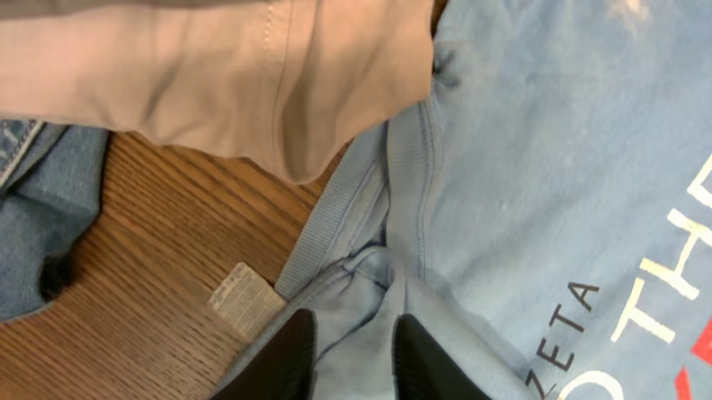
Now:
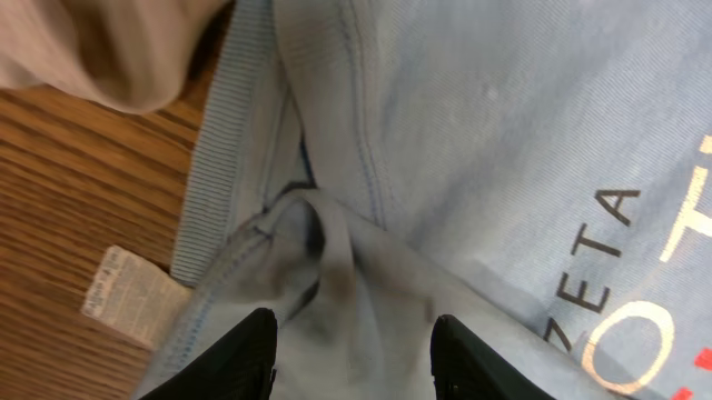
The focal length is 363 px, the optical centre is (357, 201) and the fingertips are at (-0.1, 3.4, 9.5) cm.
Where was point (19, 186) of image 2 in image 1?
[196, 212]
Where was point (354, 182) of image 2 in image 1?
[410, 248]
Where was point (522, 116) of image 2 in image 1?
[523, 224]
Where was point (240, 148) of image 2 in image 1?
[345, 214]
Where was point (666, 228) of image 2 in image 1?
[616, 317]
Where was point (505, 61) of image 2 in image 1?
[515, 189]
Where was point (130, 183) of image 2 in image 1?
[265, 224]
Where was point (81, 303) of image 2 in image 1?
[208, 298]
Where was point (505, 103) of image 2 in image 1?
[513, 214]
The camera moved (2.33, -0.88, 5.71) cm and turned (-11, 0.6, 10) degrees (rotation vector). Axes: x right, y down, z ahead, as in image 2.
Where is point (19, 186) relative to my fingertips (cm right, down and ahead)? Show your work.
In image 1: (196, 212)
Lens distortion: small
Corrected for the turn = (196, 212) rotated by (11, -0.6, -10) degrees = (189, 171)
Parallax in x = 189 - 19 = 170 px
Pixels from centre = 189 - 357 = -168 px
Depth = (focal length * move right - pixels from centre * move ahead) / parallax = (363 * 2.33 - (-168) * 5.71) / 170 = (845.79 - (-959.28)) / 170 = 1805.07 / 170 = 10.6 cm
Right of the camera = (x - centre x) * depth / focal length = (19 - 357) * 10.6 / 363 = -9.9 cm
Down from the camera = (y - centre y) * depth / focal length = (186 - 201) * 10.6 / 363 = -0.4 cm
Offset = (right, down, depth) - fingertips = (-9.9, -0.4, 10.6) - (-0.1, 3.4, 9.5) = (-9.8, -3.8, 1.1) cm
Is that point where the fingertips would close? no
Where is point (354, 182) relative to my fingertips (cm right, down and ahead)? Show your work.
In image 1: (410, 248)
Lens distortion: small
Corrected for the turn = (410, 248) rotated by (11, -0.6, -10) degrees = (407, 169)
Parallax in x = 407 - 354 = 53 px
Pixels from centre = 407 - 357 = 50 px
Depth = (focal length * move right - pixels from centre * move ahead) / parallax = (363 * 2.33 - 50 * 5.71) / 53 = (845.79 - 285.5) / 53 = 560.29 / 53 = 10.6 cm
Right of the camera = (x - centre x) * depth / focal length = (354 - 357) * 10.6 / 363 = -0.1 cm
Down from the camera = (y - centre y) * depth / focal length = (182 - 201) * 10.6 / 363 = -0.6 cm
Offset = (right, down, depth) - fingertips = (-0.1, -0.6, 10.6) - (-0.1, 3.4, 9.5) = (0.0, -4.0, 1.1) cm
Is that point where the fingertips would close? no
